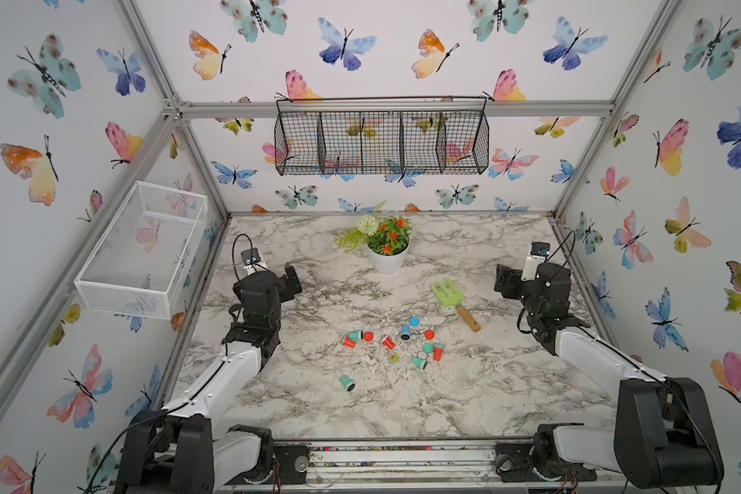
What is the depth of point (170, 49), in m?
0.86
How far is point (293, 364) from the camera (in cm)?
89.7
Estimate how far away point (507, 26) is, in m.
0.82
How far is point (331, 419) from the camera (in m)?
0.82
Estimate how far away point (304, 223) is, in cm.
121.3
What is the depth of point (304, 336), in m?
0.95
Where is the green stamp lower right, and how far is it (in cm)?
(421, 364), 87.6 cm
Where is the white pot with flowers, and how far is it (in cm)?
(386, 239), 97.2 cm
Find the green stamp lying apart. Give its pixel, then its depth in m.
(347, 384), 0.848 m
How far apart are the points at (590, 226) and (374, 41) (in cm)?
84.5
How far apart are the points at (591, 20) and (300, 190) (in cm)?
91.0
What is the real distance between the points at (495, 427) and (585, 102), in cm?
87.1
